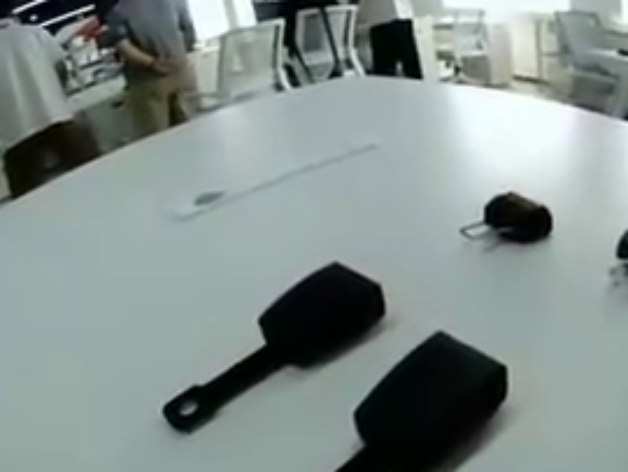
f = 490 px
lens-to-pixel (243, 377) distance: 29.9 cm
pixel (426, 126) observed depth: 75.1 cm
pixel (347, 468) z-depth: 22.4 cm
